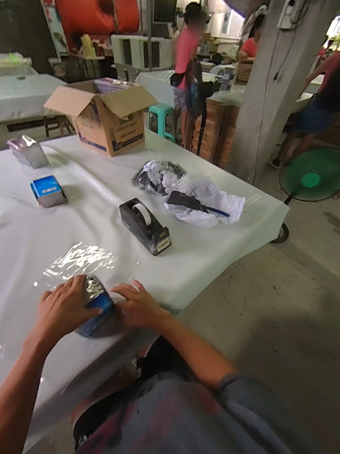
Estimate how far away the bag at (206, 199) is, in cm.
68.2
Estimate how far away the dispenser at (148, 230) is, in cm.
59.5
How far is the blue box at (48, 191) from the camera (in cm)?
73.2
